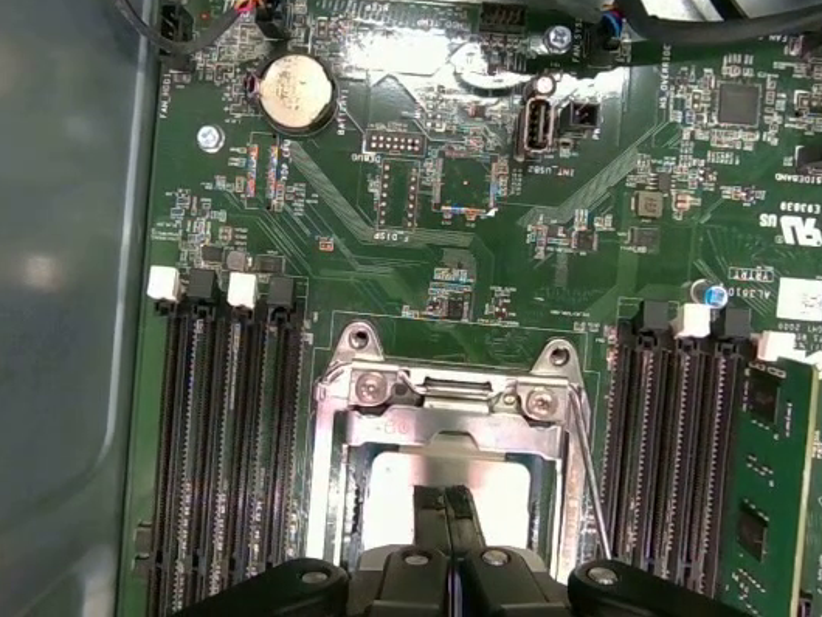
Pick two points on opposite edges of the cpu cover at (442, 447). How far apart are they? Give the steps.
Real span ≈ 7.3 cm
Opposite edges: (315, 440), (581, 456)
Span in the image = √((581 - 315)² + (456 - 440)²) = 266 px
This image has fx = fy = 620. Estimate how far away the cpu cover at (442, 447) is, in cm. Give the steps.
Distance = focal length × real span / span in the image = 620 × 7.3 / 266 = 17.0 cm
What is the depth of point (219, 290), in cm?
16.1
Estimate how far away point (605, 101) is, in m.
0.171
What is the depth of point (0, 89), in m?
0.114
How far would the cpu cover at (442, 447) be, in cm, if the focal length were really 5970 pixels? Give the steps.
Distance = focal length × real span / span in the image = 5970 × 7.3 / 266 = 163.8 cm
